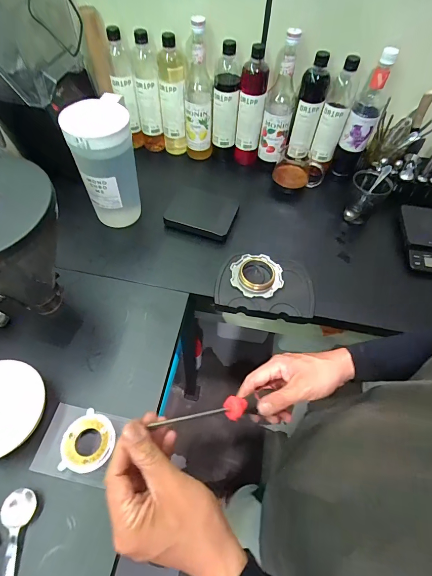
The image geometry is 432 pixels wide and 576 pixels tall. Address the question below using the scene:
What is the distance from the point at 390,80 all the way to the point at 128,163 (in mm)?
613

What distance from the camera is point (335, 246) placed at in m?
0.768

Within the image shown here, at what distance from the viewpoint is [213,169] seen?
2.978 ft

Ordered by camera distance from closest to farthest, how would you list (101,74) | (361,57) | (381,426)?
(381,426) < (361,57) < (101,74)

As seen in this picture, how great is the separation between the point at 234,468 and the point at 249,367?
17.23 inches

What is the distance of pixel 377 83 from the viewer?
0.704 meters

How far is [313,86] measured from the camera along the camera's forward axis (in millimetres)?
708

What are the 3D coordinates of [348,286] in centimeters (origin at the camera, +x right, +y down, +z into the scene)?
(28.8, -0.4, 67.6)

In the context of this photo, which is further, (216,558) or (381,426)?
(381,426)

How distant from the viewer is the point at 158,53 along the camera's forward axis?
677 mm

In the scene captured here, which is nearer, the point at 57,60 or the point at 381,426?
the point at 381,426

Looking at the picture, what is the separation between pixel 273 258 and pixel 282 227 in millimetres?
120

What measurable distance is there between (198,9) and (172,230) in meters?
0.444

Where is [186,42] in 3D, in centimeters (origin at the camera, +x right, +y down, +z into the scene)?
(-6.0, -50.9, 64.7)

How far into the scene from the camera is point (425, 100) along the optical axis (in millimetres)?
715

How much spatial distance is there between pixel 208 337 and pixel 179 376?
0.252 m

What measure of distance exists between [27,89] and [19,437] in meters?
0.647

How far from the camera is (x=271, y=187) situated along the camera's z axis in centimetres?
91.8

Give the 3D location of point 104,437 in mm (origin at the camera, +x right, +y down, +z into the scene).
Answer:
(-163, 218, 456)

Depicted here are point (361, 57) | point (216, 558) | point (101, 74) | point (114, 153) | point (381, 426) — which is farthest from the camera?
point (101, 74)

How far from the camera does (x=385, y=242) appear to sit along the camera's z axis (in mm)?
762

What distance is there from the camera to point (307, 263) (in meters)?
0.723

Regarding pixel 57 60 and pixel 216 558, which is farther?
pixel 57 60
